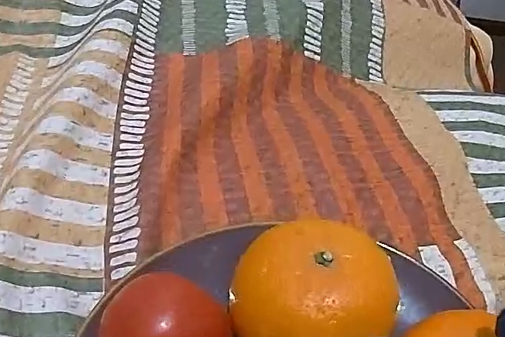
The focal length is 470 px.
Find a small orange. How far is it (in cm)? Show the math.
Location: (314, 287)
Endpoints: (231, 286), (395, 316)
Apparent size = sqrt((395 - 231)^2 + (316 - 286)^2) = 167 px
Physical size ≈ 6.2 cm
Distance from the camera = focal length * physical size / apparent size = 470 * 6.2 / 167 = 17.4 cm
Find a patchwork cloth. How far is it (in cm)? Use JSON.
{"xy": [73, 80], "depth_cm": 23.6}
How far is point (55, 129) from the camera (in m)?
0.215
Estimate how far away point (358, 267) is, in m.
0.168
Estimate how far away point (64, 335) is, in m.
0.173
